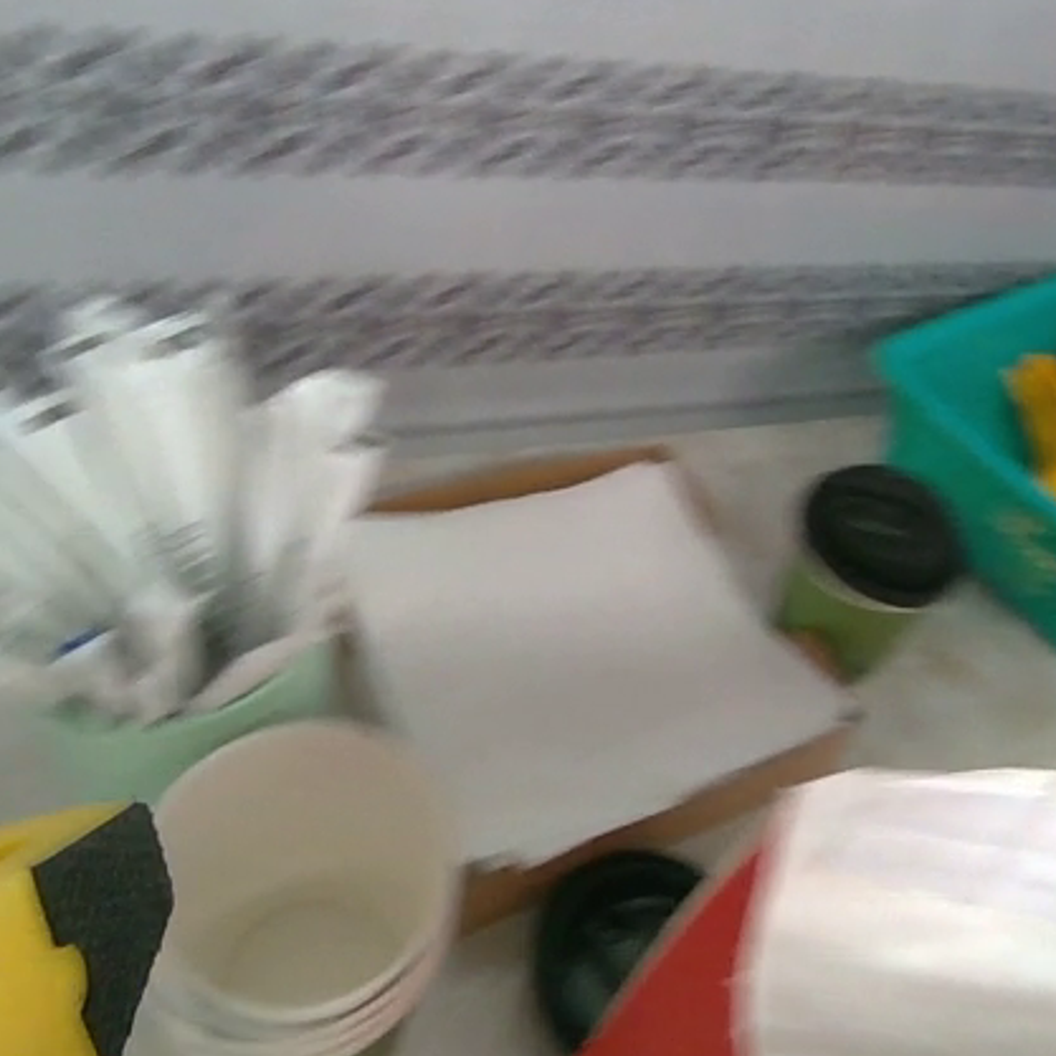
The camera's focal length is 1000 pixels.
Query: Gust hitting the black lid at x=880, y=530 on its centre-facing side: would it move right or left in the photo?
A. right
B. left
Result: A. right
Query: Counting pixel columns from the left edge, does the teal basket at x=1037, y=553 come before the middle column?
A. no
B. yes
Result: A. no
